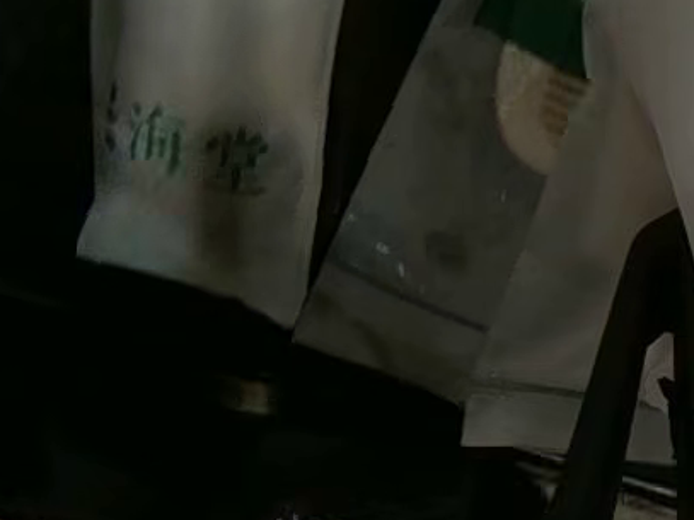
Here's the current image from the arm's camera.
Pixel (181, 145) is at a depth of 155 mm.
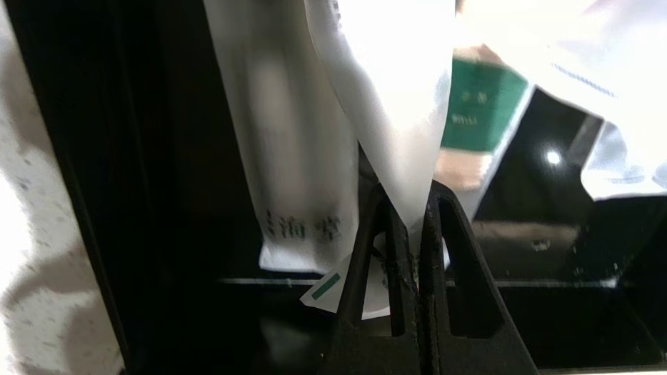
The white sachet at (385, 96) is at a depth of 97 mm.
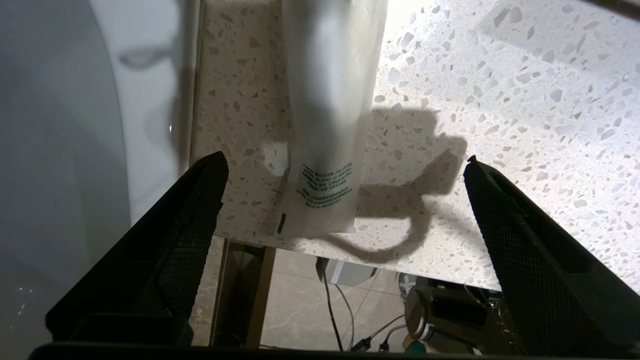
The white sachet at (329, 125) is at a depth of 114 mm.
